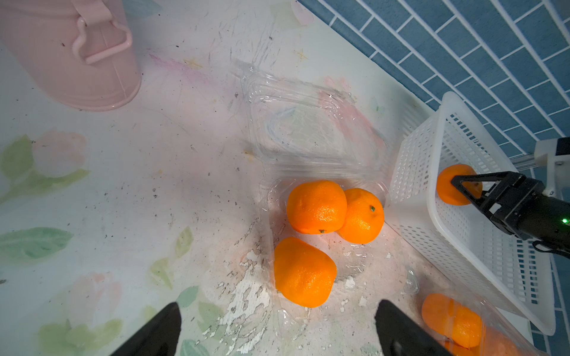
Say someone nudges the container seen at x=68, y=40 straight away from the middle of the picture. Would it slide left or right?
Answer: left
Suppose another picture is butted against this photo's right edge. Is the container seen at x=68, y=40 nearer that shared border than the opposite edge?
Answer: no
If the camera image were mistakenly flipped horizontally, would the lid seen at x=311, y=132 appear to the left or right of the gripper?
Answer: left
